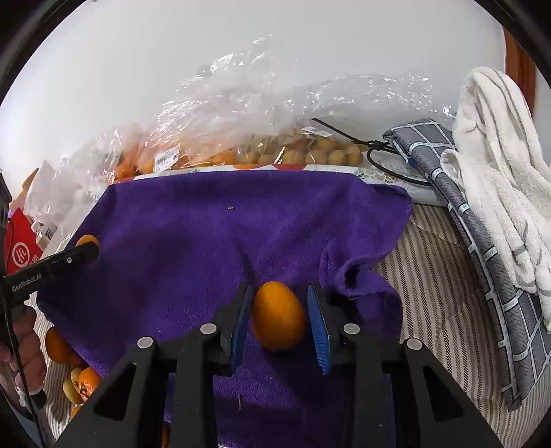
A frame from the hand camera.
**Question:** Need depth of the point at (139, 236) from the camera.
[A] 0.20 m
[B] 0.12 m
**Answer:** A

**Question:** Looking at this photo, what's the depth of the point at (135, 384)?
[A] 0.10 m
[B] 0.03 m
[C] 0.04 m
[D] 0.06 m
**Answer:** C

**Question:** Estimate the camera's range to the point at (320, 149).
[A] 0.24 m
[B] 0.06 m
[C] 0.12 m
[D] 0.47 m
**Answer:** A

**Question:** Tell me which of the point at (128, 103) and the point at (303, 295) is more distant from the lens.
[A] the point at (303, 295)
[B] the point at (128, 103)
**Answer:** B

**Question:** Is the camera more than 0.15 m away from the point at (266, 331)?
[A] No
[B] Yes
**Answer:** A

**Question:** Give me the depth of the point at (149, 299).
[A] 0.15 m
[B] 0.07 m
[C] 0.04 m
[D] 0.02 m
**Answer:** A

**Question:** How far are the point at (320, 149) and the point at (303, 295) from each other?
[A] 0.28 m
[B] 0.18 m
**Answer:** B

